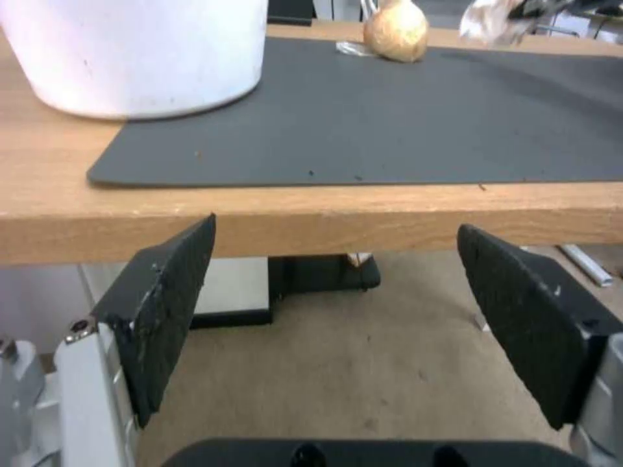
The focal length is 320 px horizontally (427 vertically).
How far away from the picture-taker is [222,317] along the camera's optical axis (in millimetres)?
1038

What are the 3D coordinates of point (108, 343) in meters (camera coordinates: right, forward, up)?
(-0.046, 0.071, -0.019)

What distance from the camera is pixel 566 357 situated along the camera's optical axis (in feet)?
0.245

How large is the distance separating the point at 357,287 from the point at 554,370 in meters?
1.133

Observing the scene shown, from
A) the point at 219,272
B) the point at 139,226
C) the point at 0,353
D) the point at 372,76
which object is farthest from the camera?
the point at 219,272

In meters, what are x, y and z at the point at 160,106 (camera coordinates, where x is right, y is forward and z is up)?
(-0.103, 0.215, 0.065)

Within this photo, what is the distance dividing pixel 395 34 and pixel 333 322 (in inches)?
31.86

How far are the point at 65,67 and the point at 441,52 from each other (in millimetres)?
471

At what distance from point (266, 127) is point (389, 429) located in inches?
31.54

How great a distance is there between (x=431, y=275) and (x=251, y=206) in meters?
1.275

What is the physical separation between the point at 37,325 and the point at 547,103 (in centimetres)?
122.3

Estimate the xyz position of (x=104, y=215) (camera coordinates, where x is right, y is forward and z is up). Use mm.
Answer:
(-97, 147, 6)

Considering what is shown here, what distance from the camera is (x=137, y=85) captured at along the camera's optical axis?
204 mm

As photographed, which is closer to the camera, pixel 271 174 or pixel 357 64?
pixel 271 174

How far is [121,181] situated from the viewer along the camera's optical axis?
0.527ft

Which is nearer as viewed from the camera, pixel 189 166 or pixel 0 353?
pixel 0 353

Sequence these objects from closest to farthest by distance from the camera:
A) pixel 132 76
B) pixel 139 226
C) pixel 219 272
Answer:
pixel 139 226, pixel 132 76, pixel 219 272

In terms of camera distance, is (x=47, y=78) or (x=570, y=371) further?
(x=47, y=78)

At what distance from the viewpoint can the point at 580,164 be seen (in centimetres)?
22.2

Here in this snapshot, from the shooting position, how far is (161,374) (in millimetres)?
87

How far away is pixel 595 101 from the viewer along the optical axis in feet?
1.124

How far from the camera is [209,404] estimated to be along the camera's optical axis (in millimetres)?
860

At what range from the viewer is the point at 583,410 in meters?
0.073
